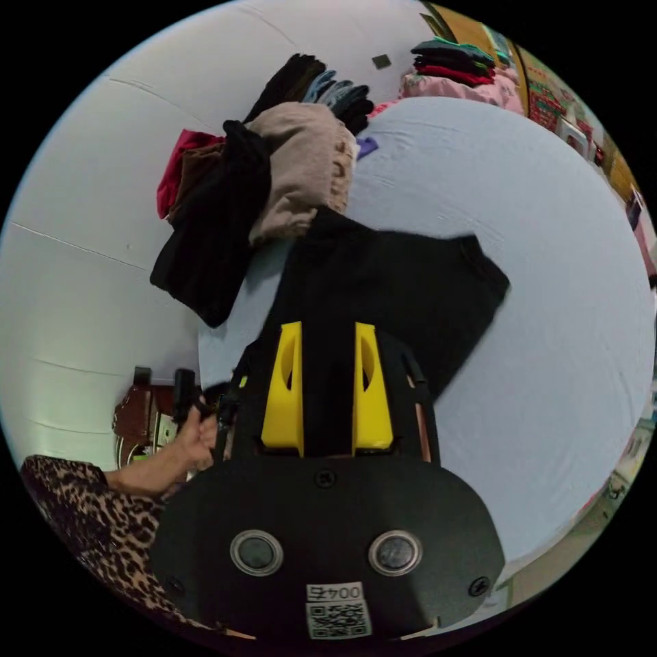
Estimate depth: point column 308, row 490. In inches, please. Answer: 1.7in
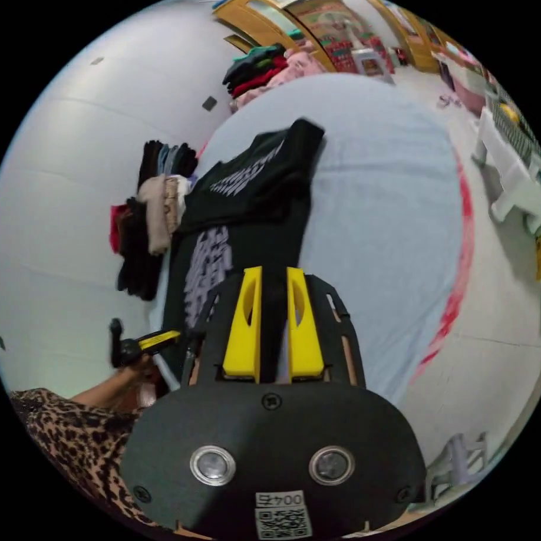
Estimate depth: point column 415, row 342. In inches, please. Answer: 5.6in
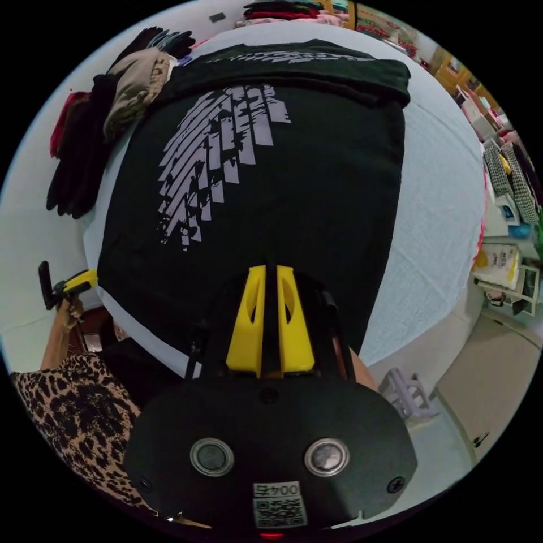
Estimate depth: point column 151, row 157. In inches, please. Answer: 8.7in
